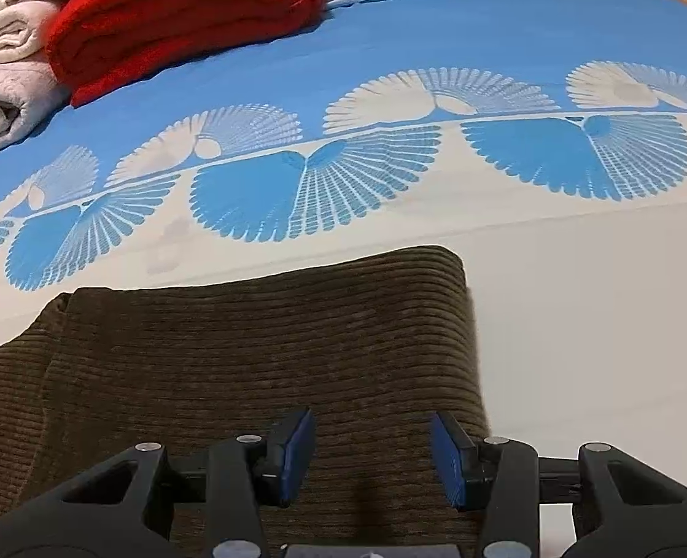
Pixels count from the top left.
Question: Quick one: depth of pixel [476, 113]?
Answer: Around 48.0 cm.

Question: Quick one: depth of the bed sheet at [653, 329]?
Answer: Around 26.4 cm.

Question: Depth of pixel [370, 555] from the viewer?
Answer: Around 5.5 cm.

Question: What's the range from the camera to the folded red blanket at [181, 3]?
Answer: Around 71.8 cm.

Question: What's the distance to pixel [329, 389] from the camera position?
Answer: Around 25.1 cm.

